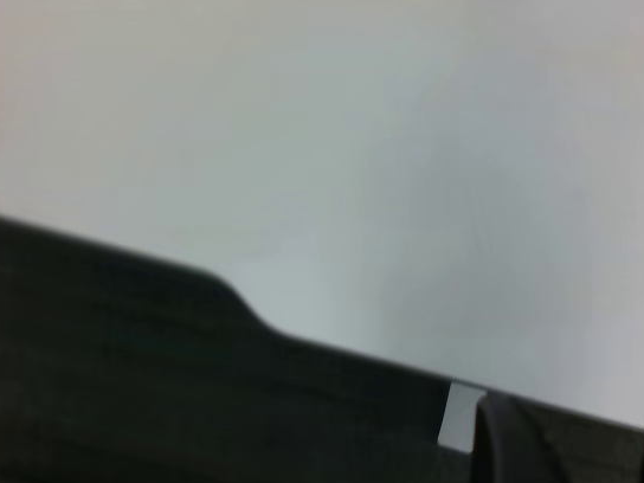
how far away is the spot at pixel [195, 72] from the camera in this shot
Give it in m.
0.482 meters
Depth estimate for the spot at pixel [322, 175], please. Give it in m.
0.467 meters
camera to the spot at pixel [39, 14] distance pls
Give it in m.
0.489 meters
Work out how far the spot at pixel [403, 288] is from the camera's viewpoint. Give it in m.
0.449 meters
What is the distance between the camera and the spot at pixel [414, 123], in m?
0.478 meters
